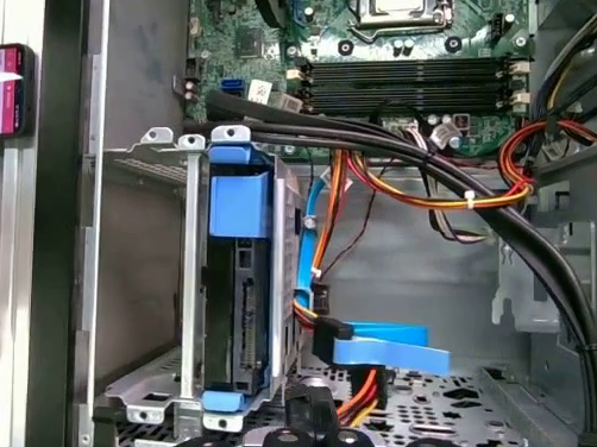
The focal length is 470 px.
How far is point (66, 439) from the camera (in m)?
0.20
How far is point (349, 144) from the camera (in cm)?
27.3
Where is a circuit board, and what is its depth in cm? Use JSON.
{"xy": [231, 45], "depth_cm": 35.5}
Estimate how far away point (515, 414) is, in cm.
23.6
